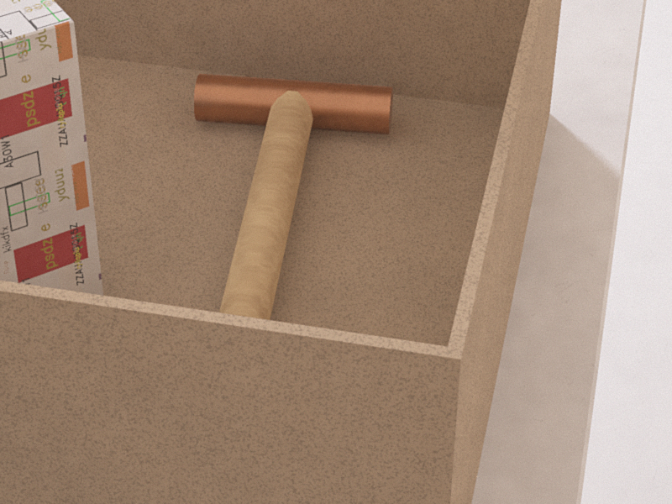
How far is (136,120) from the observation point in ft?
3.136

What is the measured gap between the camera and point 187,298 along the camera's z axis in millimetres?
836

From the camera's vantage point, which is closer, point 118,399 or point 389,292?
point 118,399

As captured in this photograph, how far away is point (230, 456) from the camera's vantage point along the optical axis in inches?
24.13

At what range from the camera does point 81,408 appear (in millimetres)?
614

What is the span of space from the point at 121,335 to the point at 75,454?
6.9 centimetres

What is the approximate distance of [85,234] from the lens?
0.803 meters

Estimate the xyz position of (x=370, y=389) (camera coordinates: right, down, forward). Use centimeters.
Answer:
(1.2, 4.7, 57.7)

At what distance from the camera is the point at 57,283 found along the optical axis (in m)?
0.811

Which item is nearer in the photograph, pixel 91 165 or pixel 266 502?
pixel 266 502

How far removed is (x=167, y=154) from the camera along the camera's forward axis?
3.052ft

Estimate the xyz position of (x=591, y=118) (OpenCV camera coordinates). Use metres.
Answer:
(0.148, -0.077, 0.965)

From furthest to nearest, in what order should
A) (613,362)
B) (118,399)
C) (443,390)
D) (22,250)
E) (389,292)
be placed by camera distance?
1. (613,362)
2. (389,292)
3. (22,250)
4. (118,399)
5. (443,390)

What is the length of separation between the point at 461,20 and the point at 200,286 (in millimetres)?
223

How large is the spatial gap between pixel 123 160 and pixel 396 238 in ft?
0.536

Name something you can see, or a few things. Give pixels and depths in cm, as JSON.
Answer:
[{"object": "hammer", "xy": [280, 163], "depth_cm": 88.2}]

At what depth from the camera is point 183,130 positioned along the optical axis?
948mm

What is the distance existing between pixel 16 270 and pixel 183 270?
9.6 centimetres
